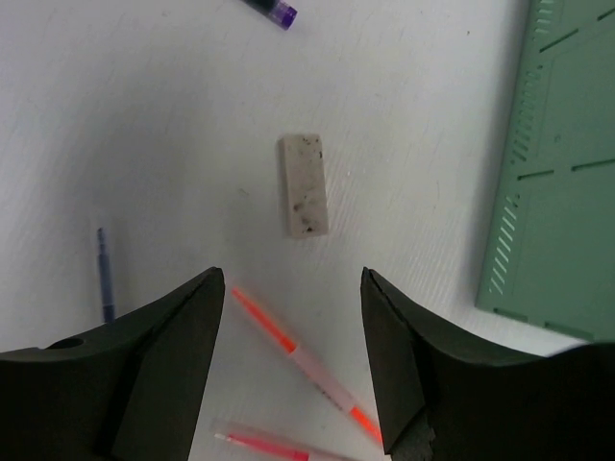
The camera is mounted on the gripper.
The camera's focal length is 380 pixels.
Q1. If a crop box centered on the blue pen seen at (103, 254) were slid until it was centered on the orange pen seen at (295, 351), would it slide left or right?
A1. right

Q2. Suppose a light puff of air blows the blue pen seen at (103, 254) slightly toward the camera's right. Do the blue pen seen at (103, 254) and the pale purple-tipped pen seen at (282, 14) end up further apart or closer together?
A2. closer together

